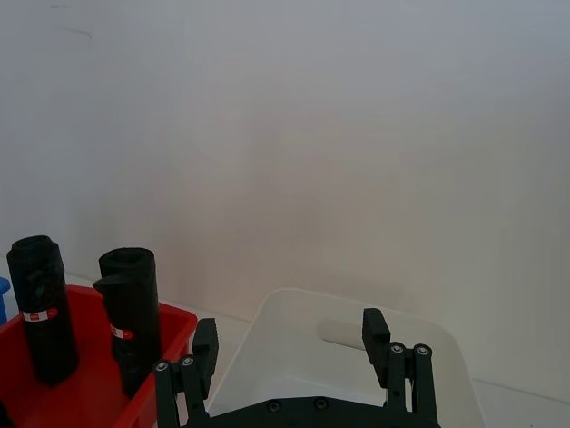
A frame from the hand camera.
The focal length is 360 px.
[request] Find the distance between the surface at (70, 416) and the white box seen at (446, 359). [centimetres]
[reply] ~36.7 cm
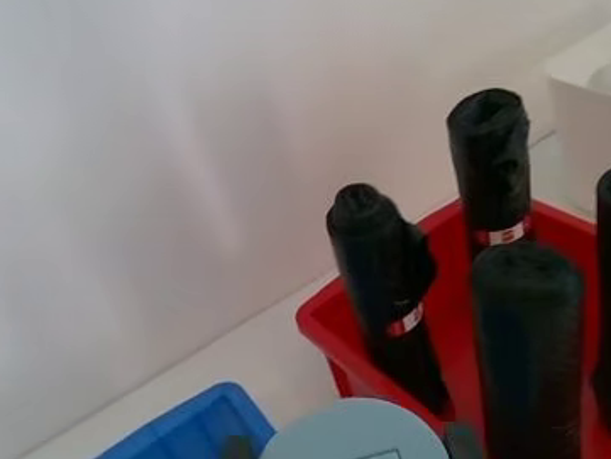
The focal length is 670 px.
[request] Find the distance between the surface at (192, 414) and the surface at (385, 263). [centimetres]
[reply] ~13.8 cm
